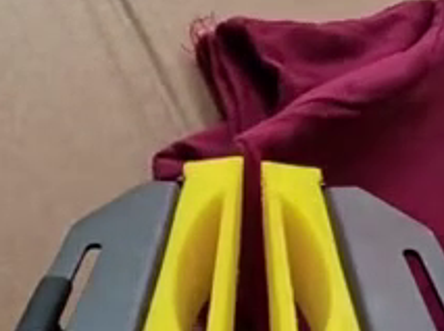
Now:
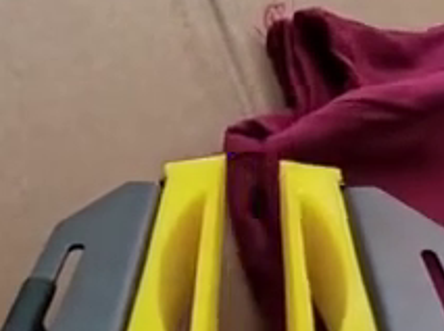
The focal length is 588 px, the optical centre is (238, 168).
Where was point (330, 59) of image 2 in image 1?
[258, 65]
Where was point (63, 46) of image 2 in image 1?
out of view
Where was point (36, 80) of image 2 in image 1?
out of view
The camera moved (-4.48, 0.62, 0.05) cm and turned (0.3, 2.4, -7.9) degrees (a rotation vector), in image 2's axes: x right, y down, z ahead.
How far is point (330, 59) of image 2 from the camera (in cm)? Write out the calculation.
In image 1: (258, 65)
Lens distortion: small
Without the rotation = (258, 65) rotated by (-0.3, -2.4, 7.9) degrees = (247, 70)
Parallax in x = 247 - 330 = -83 px
Pixels from centre = 247 - 238 = 9 px
Depth = (focal length * move right - pixels from centre * move ahead) / parallax = (588 * (-4.48) - 9 * 0.05) / (-83) = (-2634.24 - 0.45) / (-83) = -2634.69 / (-83) = 31.7 cm
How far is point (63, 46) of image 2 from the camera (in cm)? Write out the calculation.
In image 1: out of view, so can't triangulate
Depth by eye ≈ 24.8 cm
